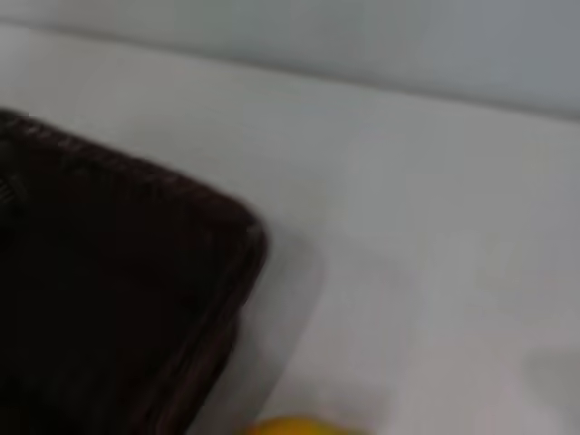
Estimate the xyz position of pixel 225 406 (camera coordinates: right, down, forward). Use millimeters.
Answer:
(-54, 142, 417)

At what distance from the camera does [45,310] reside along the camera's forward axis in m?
0.455

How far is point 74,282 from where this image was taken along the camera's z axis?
0.467 metres

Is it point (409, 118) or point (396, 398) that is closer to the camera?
point (396, 398)

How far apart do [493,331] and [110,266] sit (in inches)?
12.47

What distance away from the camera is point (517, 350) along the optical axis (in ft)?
1.361

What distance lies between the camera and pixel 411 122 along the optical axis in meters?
0.561

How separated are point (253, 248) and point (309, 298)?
0.122 m

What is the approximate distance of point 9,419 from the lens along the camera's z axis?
40.4cm

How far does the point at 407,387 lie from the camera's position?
40.8 centimetres

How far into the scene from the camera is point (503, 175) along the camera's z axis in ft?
1.675

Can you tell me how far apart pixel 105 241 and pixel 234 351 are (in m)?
0.142

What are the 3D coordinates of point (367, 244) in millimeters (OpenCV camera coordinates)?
(63, 22, 483)

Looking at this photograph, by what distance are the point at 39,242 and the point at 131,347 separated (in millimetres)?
145

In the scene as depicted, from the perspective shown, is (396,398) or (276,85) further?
(276,85)

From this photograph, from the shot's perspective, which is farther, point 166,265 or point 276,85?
point 276,85

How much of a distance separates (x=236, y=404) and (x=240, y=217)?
15.0cm

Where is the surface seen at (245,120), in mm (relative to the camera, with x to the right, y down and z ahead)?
(-55, -106, 591)

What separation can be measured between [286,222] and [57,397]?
0.232 meters

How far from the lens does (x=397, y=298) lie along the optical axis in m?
0.450

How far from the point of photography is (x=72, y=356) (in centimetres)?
42.8
